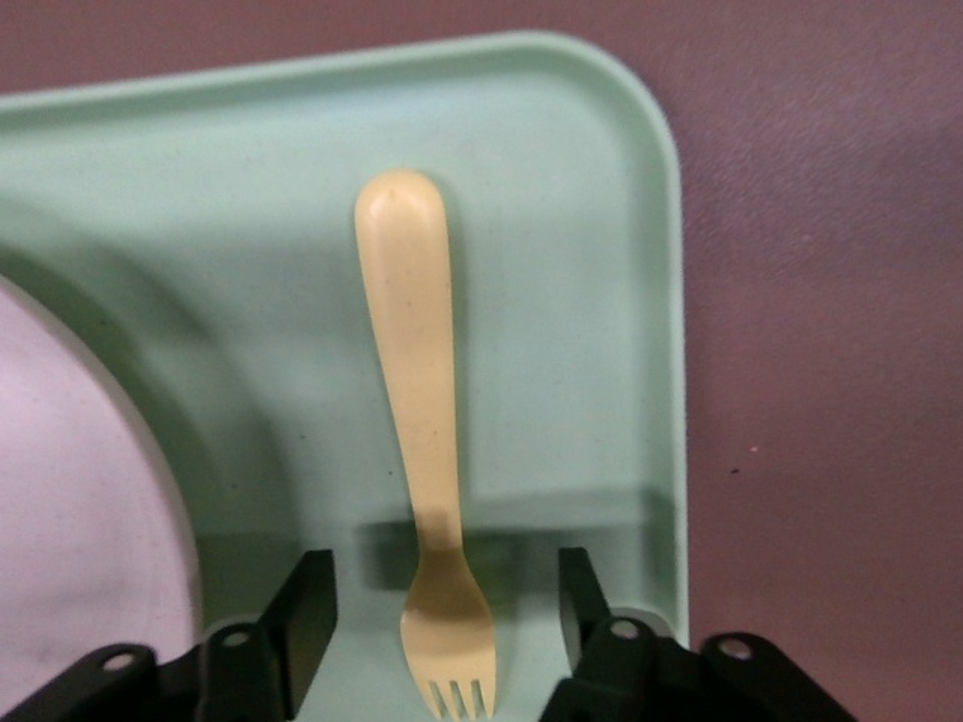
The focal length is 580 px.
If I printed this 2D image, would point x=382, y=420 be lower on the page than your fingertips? no
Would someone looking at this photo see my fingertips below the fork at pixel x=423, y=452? yes
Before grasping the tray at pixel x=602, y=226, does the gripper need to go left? no
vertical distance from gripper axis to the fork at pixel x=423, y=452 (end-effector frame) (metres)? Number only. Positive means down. -0.039
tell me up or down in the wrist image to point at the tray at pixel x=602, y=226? up
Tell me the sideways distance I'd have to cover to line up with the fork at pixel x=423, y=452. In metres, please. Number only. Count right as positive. -0.005
